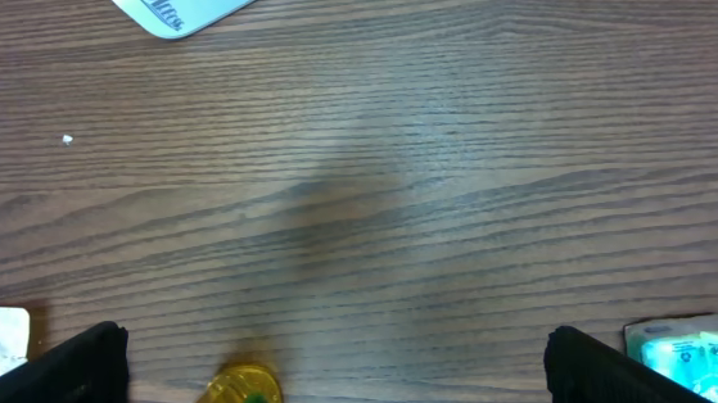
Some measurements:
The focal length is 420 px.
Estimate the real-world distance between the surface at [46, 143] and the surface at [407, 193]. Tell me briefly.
The distance from the surface at [46, 143] to the surface at [407, 193] is 22.7 centimeters.
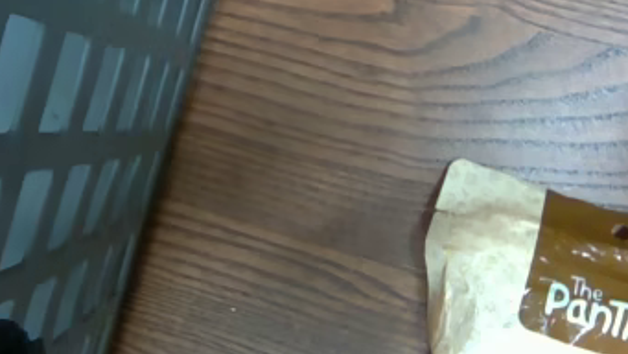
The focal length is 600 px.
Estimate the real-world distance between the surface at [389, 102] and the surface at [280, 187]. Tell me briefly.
The distance from the surface at [389, 102] to the surface at [280, 187] is 6.5 centimeters.
